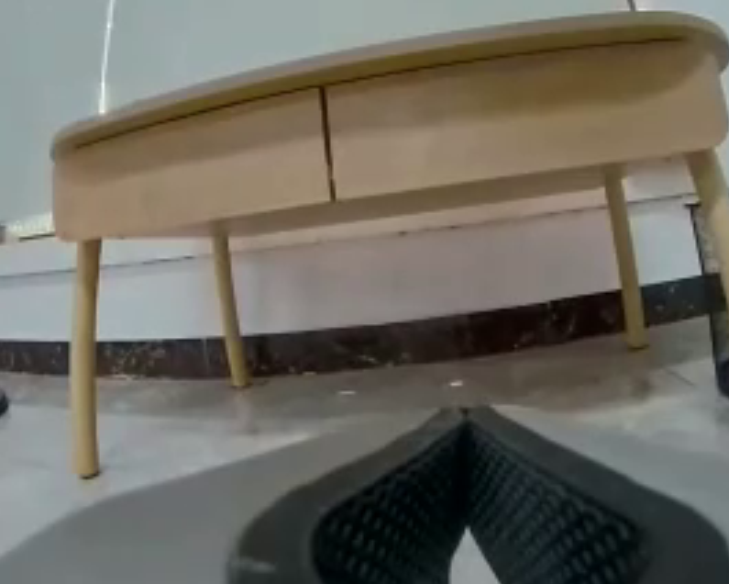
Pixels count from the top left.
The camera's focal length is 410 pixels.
Query: Estimate the camera's range to the light wooden coffee table seen at 394,125.
Result: 37.2cm
Query: Estimate the camera's range to the spot at 447,373.
Result: 83.2cm
Query: Estimate the camera's range to the spot at 430,144.
Result: 36.6cm
Query: Estimate the camera's range to the spot at 469,221.
Result: 87.6cm
Query: Estimate the camera's range to the spot at 546,230.
Result: 84.1cm
Query: Estimate the camera's range to the spot at 400,263.
Result: 91.8cm
Query: Find the depth of the spot at 152,455.
Result: 62.5cm
Query: How far does the spot at 537,359 lie from the point of view of this shot?
Result: 79.6cm
